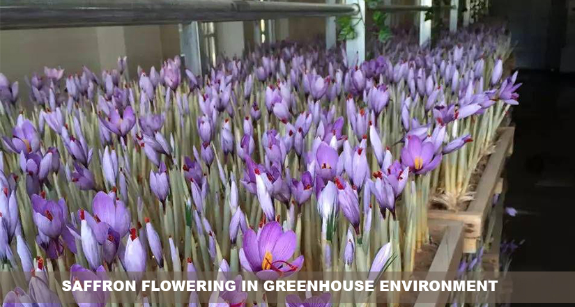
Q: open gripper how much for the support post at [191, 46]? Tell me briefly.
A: The width across the support post at [191, 46] works out to 3.7 centimetres.
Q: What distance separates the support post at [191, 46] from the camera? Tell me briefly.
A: From the lens, the support post at [191, 46] is about 168.9 centimetres away.
